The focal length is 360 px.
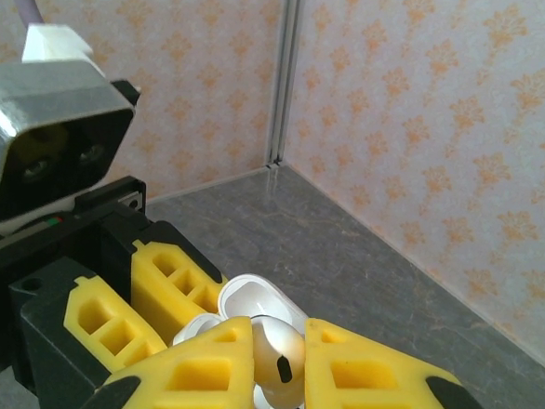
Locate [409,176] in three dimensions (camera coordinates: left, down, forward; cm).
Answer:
(-25.7, -5.3, 67.1)

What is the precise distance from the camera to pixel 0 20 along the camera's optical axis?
1.735ft

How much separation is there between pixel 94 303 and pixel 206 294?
0.140 feet

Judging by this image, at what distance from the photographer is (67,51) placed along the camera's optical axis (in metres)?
0.131

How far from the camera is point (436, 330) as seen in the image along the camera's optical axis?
565 millimetres

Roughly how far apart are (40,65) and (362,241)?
67.4 centimetres

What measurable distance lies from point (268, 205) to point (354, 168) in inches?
7.98

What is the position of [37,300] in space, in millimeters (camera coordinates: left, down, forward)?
(75, 31, 117)

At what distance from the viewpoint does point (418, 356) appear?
0.525 metres

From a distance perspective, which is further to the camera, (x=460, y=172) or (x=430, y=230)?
(x=430, y=230)

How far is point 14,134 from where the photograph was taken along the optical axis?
8.7 cm

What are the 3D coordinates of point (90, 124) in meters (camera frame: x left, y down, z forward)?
(0.053, -0.023, 0.106)

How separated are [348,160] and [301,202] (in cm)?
13.7

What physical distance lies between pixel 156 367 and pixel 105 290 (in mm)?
71

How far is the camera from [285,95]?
87.9 centimetres

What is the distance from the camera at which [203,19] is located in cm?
69.4

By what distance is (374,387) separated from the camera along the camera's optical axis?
72 mm

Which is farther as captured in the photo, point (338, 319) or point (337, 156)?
point (337, 156)

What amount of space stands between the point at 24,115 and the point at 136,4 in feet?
2.096

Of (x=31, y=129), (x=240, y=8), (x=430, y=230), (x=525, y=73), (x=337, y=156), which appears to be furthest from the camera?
(x=337, y=156)

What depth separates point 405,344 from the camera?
1.763ft

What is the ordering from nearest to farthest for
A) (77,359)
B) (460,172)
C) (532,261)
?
(77,359), (532,261), (460,172)
